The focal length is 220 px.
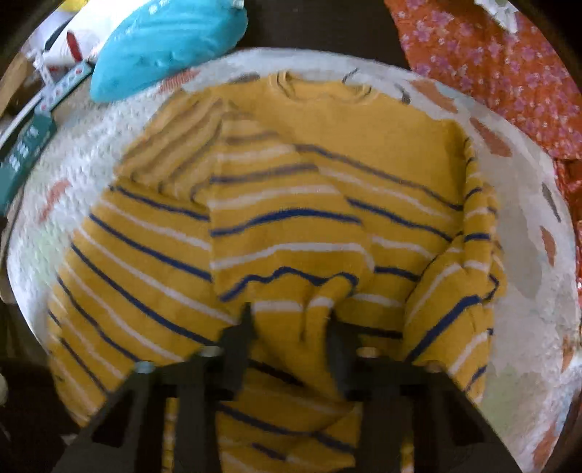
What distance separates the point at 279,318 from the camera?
11.0 centimetres

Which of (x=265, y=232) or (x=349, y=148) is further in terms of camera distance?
(x=349, y=148)

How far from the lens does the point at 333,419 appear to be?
101 mm

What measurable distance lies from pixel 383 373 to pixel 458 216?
0.513 feet

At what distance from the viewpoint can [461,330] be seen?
0.077 m

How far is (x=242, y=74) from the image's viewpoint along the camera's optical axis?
26.8 cm

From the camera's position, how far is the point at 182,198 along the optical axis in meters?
0.175

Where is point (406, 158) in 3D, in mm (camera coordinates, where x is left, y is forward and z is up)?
(-106, 166, 82)

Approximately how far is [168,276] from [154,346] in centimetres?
5.4

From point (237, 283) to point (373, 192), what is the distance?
0.384ft

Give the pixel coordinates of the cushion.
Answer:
[167,44]

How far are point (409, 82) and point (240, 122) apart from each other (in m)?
0.308

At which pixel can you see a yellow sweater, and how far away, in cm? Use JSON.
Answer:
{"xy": [327, 153], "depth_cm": 17.2}

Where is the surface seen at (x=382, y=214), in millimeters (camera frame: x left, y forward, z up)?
(-69, 149, 26)

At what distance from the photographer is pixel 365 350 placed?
3.13 inches

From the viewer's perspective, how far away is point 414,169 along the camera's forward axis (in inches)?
6.41

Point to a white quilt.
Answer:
(524,284)

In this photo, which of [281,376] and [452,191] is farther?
[452,191]

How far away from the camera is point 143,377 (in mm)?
61
